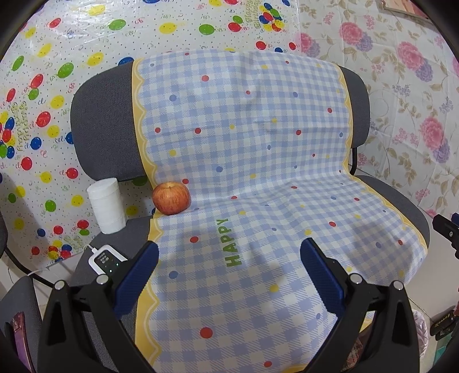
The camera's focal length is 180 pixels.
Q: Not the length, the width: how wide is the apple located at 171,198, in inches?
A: ~3.3 inches
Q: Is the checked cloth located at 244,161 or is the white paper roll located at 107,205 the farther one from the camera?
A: the checked cloth
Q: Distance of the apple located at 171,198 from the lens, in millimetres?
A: ~348 millimetres
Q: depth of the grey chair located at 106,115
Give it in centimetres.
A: ~28.6 centimetres
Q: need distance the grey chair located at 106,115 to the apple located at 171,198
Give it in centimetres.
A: ~23.9 centimetres
